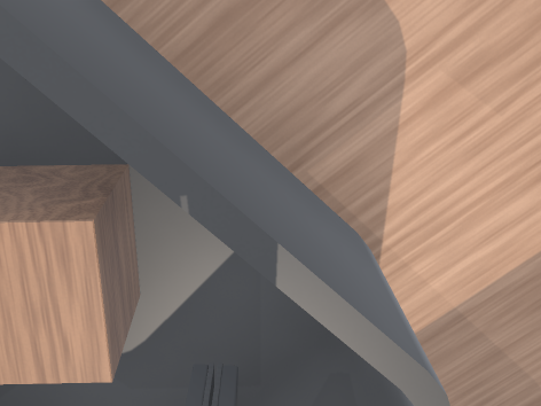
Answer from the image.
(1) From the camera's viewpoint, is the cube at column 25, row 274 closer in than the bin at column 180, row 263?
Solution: Yes.
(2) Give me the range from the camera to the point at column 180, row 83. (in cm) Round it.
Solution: 16
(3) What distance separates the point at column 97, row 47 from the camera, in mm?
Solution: 124
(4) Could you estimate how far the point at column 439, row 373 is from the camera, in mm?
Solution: 225
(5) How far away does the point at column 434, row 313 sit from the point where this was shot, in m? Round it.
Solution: 0.22
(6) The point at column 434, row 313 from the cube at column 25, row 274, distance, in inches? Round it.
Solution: 6
